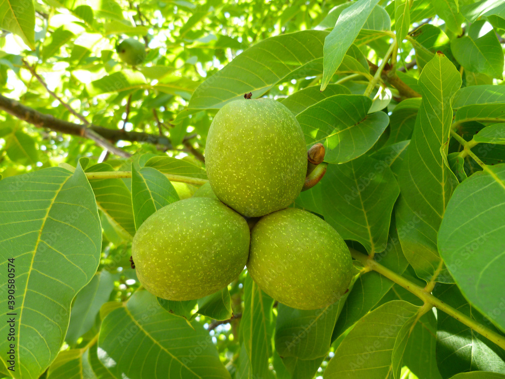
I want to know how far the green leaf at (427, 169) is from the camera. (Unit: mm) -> 223 millimeters
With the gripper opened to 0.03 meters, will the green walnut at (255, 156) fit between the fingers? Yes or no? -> no
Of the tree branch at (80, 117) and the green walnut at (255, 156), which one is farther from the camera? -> the tree branch
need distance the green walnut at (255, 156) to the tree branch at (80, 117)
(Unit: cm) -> 30.0 centimeters
